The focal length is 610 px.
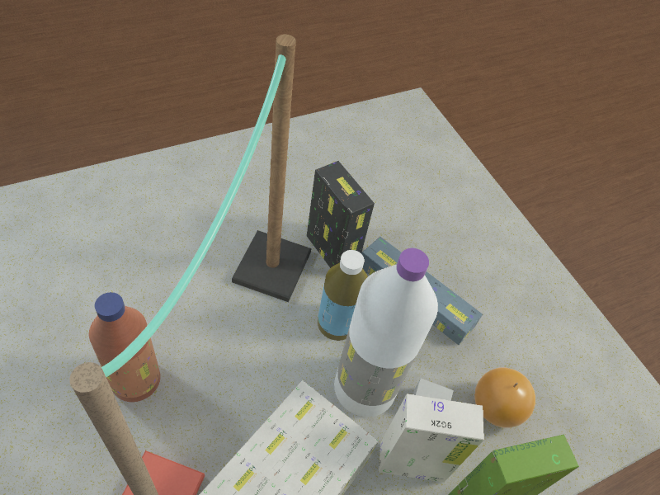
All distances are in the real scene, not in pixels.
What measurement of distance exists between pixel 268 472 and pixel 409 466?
0.18 m

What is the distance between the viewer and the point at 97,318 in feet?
2.24

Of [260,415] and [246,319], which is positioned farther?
[246,319]

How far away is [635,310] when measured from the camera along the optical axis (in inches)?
82.58

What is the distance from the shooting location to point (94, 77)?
2.49 meters

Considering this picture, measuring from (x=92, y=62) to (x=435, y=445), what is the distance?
2.39m

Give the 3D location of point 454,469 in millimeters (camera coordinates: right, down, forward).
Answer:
(152, 270, 739)

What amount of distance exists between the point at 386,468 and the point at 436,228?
0.43m

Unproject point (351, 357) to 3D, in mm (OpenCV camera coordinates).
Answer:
(25, 133, 732)

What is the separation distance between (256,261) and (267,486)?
361mm

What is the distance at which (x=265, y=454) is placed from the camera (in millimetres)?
698

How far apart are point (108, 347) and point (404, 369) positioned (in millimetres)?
343

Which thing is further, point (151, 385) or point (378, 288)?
point (151, 385)

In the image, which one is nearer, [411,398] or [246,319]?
[411,398]

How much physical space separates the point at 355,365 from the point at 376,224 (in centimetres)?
35.0

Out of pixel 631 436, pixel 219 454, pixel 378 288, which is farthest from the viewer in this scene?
pixel 631 436

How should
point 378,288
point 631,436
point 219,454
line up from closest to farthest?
point 378,288
point 219,454
point 631,436

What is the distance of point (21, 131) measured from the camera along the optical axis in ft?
7.45

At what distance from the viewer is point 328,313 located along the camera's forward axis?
0.84 metres

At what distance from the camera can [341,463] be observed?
70.3 centimetres

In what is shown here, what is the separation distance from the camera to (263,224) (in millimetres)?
1001

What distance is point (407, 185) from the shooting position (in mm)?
1090

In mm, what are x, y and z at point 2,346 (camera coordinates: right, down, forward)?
(-448, 136, 828)
